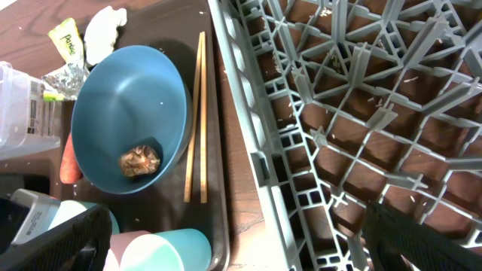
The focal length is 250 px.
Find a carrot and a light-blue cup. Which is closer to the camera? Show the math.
Carrot: at (71, 173), depth ≈ 38.7 cm
Light-blue cup: at (175, 251), depth ≈ 23.6 cm
Depths: 23.6 < 38.7
Answer: light-blue cup
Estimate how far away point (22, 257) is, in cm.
5.9
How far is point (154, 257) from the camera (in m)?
0.266
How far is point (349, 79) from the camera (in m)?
0.253
